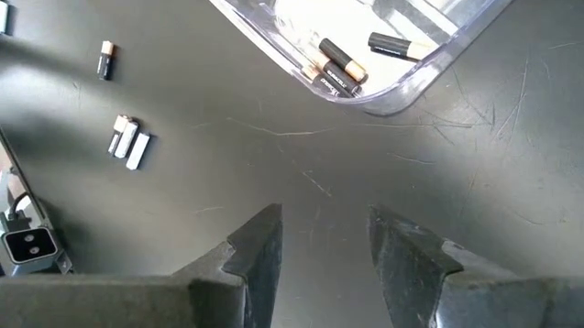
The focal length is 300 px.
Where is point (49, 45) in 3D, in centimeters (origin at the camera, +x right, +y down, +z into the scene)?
(-32.9, -16.1, 40.0)

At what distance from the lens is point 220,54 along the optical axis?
288 mm

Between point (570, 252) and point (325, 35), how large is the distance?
0.739ft

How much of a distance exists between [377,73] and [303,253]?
157 millimetres

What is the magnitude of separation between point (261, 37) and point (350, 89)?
0.327 feet

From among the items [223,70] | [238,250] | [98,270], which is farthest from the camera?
[98,270]

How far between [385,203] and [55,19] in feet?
1.570

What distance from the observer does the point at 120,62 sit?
344mm

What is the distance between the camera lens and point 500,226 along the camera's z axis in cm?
19.6

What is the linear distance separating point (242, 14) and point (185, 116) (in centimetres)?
11.4

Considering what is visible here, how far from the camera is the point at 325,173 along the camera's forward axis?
0.245m

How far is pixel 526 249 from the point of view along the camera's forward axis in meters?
0.190

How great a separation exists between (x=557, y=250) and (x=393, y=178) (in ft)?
0.353

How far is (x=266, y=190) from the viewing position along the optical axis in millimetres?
266

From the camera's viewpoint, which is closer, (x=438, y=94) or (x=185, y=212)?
(x=438, y=94)

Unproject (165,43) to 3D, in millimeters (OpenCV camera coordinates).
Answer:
(-135, -129, 317)

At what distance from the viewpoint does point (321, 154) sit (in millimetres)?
246

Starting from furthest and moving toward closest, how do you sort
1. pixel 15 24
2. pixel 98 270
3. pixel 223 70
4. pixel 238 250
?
pixel 15 24, pixel 98 270, pixel 223 70, pixel 238 250

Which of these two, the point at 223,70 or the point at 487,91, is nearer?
the point at 487,91

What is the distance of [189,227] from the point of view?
30.0 cm

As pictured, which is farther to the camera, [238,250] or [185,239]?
[185,239]

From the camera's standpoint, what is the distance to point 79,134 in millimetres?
373

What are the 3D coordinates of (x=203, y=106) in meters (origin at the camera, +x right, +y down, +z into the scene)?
(-0.088, -0.057, 0.295)
